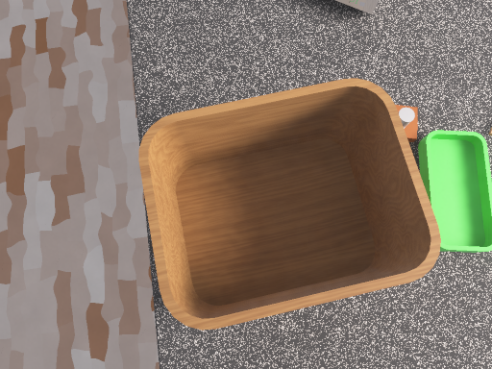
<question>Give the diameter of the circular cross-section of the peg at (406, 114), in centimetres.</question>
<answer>1.9</answer>
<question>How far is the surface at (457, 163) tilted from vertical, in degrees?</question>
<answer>90</answer>
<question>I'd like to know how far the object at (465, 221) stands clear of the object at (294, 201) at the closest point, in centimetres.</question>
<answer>5.8</answer>
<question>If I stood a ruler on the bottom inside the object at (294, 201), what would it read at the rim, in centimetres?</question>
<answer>13.5</answer>
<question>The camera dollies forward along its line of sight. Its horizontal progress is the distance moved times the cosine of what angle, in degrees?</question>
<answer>76</answer>
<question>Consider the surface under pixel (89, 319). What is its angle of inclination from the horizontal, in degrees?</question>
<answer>0</answer>
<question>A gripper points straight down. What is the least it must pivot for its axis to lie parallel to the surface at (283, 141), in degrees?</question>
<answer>1</answer>
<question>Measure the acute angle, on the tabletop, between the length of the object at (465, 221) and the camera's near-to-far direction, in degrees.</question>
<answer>2</answer>
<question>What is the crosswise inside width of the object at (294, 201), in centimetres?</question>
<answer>17.3</answer>
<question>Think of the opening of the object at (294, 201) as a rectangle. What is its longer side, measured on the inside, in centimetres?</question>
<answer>22.3</answer>
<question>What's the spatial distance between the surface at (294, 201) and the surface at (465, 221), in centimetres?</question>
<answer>21.2</answer>
